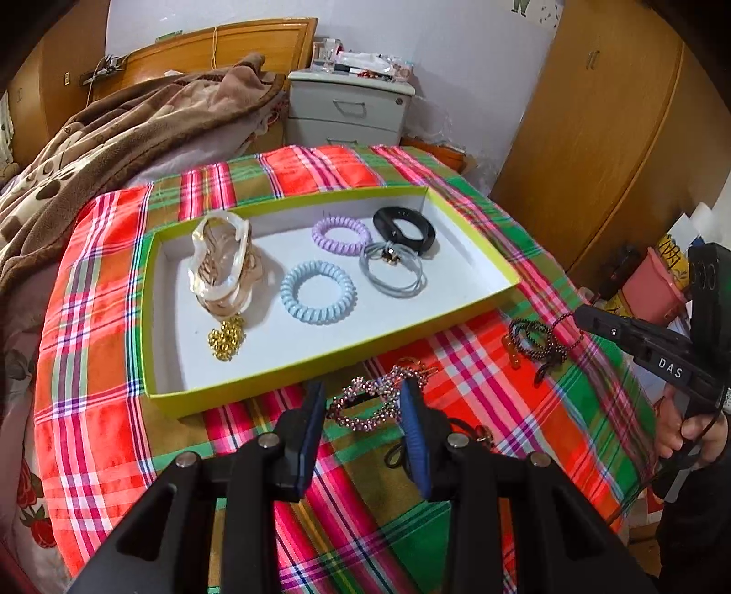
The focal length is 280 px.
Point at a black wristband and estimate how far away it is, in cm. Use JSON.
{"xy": [384, 217], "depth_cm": 25.4}
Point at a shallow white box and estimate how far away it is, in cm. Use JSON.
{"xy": [468, 277], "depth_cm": 25.2}
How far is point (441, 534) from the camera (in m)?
0.121
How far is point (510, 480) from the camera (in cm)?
6.3
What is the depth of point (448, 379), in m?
0.188
